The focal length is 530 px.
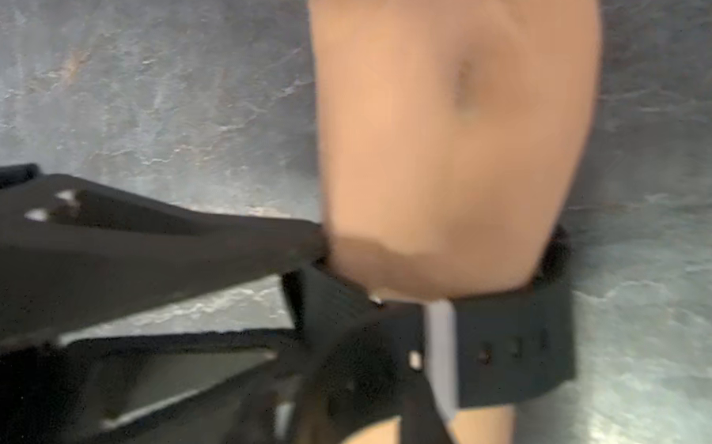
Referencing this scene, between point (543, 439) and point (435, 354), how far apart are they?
0.067 meters

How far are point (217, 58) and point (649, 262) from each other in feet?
0.548

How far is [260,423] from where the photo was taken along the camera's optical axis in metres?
0.088

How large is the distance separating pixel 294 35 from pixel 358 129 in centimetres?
7.2

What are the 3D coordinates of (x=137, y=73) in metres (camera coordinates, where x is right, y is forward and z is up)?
(-0.107, 0.246, 0.068)

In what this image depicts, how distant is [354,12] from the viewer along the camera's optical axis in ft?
0.451

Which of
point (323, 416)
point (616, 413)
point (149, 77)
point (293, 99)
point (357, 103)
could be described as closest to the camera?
point (323, 416)

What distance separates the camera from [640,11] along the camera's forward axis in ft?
0.425

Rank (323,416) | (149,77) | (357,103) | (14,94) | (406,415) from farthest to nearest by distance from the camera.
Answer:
(14,94)
(149,77)
(357,103)
(323,416)
(406,415)

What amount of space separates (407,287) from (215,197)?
0.123 m

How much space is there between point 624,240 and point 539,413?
0.181 feet

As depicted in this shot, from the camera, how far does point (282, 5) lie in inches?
7.46

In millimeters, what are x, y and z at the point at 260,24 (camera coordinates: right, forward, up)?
(-37, 197, 73)

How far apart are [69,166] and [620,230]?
279 millimetres

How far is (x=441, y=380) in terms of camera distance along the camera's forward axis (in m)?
0.125

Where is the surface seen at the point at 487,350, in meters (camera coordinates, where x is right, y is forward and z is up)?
(0.029, 0.127, -0.025)

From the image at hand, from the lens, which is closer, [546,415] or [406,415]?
[406,415]

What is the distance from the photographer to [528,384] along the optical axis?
132mm

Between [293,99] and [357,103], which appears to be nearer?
[357,103]

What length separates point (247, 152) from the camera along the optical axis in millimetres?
215

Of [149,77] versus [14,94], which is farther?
[14,94]

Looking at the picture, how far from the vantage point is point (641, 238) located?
0.143 m

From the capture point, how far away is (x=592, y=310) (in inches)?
6.09
